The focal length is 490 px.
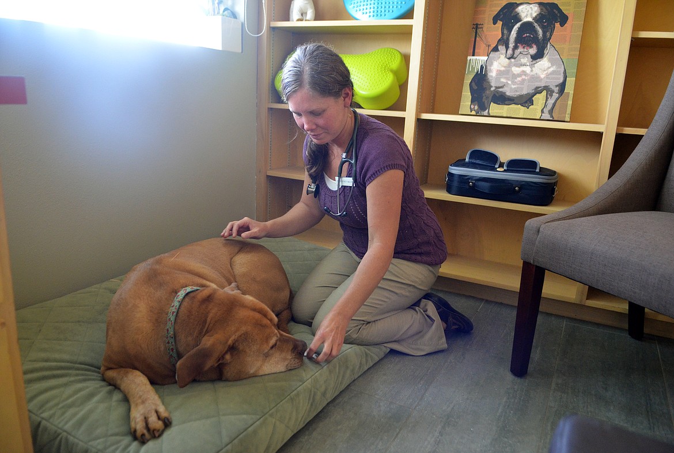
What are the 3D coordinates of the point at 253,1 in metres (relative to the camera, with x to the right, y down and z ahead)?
(-0.45, -1.23, 2.67)

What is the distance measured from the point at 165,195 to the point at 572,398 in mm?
1886

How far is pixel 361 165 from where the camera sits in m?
1.68

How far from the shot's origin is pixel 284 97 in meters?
1.58

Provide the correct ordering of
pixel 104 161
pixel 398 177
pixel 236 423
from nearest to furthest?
1. pixel 236 423
2. pixel 398 177
3. pixel 104 161

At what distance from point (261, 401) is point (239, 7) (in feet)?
6.92

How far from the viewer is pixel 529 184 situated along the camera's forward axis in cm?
222

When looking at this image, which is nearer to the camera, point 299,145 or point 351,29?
point 351,29

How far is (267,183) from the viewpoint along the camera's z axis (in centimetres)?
291

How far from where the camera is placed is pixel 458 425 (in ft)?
4.86

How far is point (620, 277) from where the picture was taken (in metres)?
1.40

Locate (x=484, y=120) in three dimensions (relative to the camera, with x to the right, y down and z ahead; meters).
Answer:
(0.69, -0.50, 2.30)

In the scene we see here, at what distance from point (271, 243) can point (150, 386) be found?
3.92 ft

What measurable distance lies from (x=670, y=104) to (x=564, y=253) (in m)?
0.84

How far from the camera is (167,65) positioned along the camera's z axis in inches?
87.4

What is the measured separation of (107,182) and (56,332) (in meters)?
0.68

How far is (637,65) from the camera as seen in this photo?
2.24m

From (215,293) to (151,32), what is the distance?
1506 millimetres

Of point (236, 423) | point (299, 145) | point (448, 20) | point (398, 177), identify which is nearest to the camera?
point (236, 423)

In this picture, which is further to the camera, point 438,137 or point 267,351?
point 438,137

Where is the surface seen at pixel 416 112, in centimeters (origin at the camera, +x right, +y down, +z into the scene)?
(39, -56, 241)

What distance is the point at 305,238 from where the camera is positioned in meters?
2.96

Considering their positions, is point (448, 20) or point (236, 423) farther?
point (448, 20)
